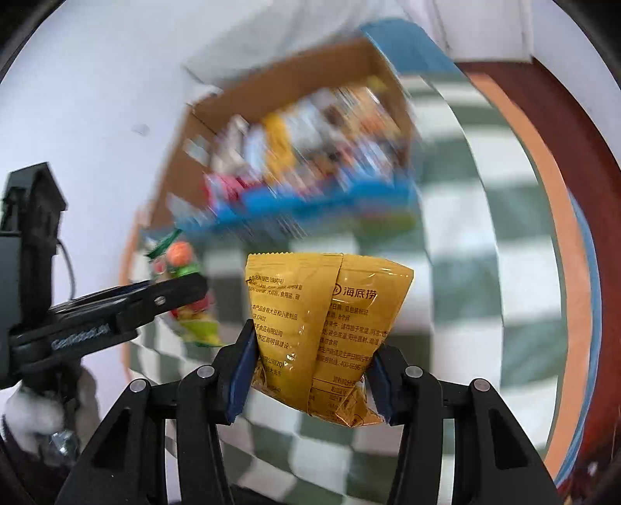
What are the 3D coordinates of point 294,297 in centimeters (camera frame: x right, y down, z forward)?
(-0.6, 1.3, 9.2)

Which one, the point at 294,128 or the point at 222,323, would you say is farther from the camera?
the point at 222,323

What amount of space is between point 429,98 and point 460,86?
0.086 m

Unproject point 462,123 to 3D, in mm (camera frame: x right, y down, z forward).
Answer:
(197, -181, 224)

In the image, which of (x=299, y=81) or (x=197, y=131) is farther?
(x=197, y=131)

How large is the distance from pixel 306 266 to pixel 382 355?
0.150 ft

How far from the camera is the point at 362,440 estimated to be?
0.699ft

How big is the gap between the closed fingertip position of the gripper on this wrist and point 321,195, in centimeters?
9.9

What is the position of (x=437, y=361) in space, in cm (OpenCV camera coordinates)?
(12.7, 9.7, 20.2)

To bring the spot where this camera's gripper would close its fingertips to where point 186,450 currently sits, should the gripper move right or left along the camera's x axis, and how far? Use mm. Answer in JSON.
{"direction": "left", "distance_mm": 32}

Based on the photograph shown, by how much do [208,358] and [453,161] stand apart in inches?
17.11

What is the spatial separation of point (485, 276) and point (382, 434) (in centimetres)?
19.9

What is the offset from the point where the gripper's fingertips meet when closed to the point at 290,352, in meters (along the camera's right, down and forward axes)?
(-0.009, 0.000, -0.034)

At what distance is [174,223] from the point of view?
0.321m

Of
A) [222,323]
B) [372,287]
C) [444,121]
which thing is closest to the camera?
[372,287]

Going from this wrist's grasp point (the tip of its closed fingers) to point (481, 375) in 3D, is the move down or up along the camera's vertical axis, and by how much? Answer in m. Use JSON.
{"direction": "down", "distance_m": 0.074}

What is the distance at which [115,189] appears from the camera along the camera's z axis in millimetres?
843

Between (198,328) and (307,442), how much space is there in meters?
0.211

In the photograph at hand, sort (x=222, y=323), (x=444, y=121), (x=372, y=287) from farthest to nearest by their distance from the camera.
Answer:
(x=222, y=323) → (x=444, y=121) → (x=372, y=287)

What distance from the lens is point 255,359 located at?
99 mm

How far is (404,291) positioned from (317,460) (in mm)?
277

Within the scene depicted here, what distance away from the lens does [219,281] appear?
0.337 metres

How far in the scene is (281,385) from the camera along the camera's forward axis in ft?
0.331

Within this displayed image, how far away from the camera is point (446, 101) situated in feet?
0.803

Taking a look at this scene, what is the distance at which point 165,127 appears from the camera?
1104mm

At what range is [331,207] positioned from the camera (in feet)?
0.639
